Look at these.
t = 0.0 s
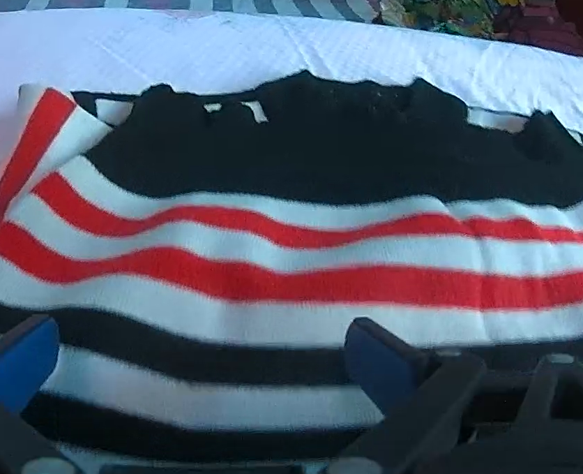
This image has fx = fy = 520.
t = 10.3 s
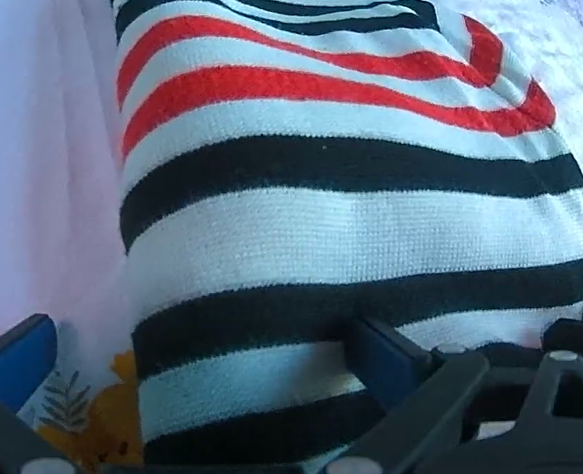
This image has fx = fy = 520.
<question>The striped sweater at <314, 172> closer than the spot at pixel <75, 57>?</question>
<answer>Yep</answer>
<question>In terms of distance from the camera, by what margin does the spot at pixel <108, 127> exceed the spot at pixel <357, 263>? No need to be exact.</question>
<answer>68 millimetres</answer>
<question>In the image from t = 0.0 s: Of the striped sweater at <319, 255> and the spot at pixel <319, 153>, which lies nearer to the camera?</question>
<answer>The striped sweater at <319, 255></answer>
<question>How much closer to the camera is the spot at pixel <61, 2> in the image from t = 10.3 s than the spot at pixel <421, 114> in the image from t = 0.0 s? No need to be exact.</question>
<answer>85 millimetres</answer>
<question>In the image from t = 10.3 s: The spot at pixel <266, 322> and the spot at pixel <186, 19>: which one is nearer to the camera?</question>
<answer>The spot at pixel <266, 322></answer>
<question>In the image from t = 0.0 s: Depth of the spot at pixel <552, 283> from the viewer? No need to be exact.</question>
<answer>244 millimetres</answer>
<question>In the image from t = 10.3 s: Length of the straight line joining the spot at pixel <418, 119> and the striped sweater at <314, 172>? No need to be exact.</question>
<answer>65 millimetres</answer>
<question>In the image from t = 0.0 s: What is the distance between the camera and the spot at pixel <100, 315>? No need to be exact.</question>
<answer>183 millimetres</answer>
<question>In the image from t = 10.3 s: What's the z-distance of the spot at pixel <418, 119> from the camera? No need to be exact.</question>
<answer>197 millimetres</answer>
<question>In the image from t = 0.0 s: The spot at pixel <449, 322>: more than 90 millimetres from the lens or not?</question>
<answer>Yep</answer>
